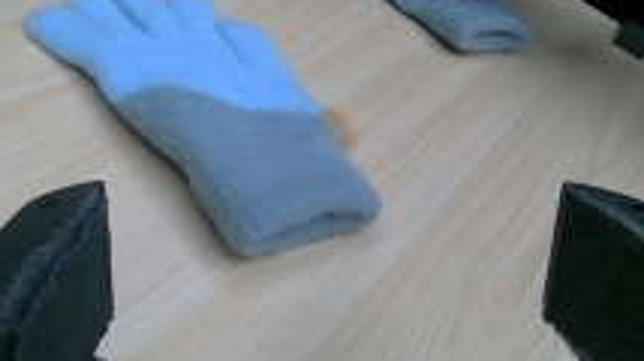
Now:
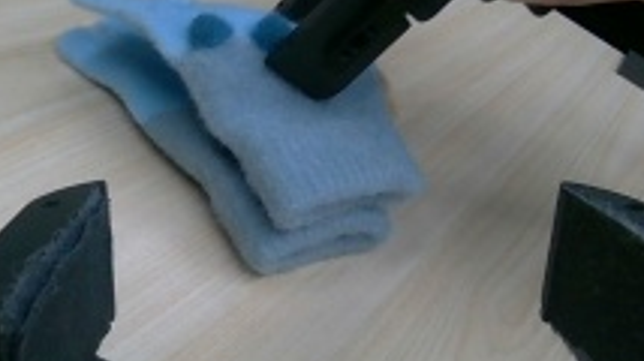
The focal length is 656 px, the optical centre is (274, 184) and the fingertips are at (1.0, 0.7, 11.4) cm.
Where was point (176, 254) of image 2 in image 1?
[156, 238]
